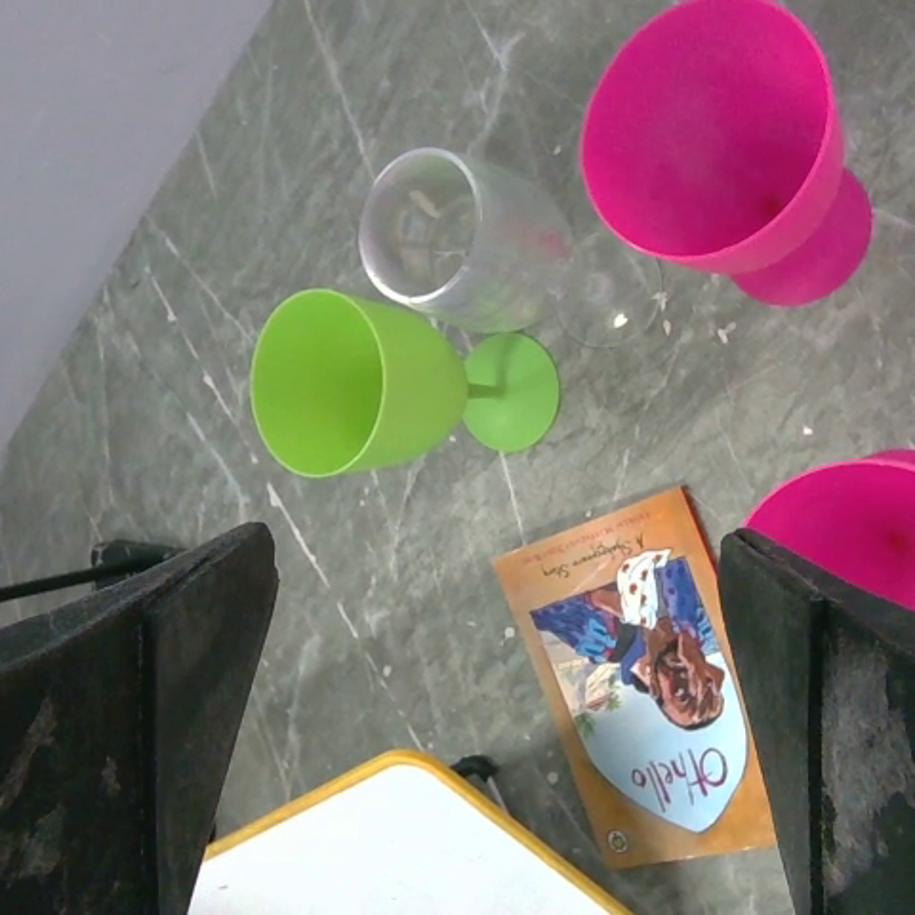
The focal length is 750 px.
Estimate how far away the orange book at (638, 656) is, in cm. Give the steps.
True span: about 19.6 cm
Edge pixels: (588, 522), (711, 852)
Span in the image = sqrt((711 - 588)^2 + (852 - 522)^2) = 352 px
Depth = focal length * true span / span in the image = 750 * 19.6 / 352 = 41.8 cm
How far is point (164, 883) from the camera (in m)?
0.10
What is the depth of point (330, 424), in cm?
37.7
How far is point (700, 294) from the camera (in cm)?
40.9
